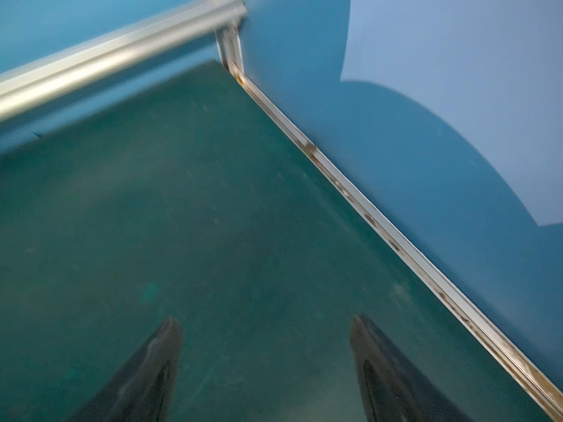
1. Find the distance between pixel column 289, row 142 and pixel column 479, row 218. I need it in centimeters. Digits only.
22.7
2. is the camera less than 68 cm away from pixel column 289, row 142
Yes
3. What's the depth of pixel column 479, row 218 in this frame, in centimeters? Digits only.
21.8
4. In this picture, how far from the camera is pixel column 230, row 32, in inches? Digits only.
15.1
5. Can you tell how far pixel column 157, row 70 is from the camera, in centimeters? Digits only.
38.2
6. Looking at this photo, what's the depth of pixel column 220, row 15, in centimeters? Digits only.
33.4
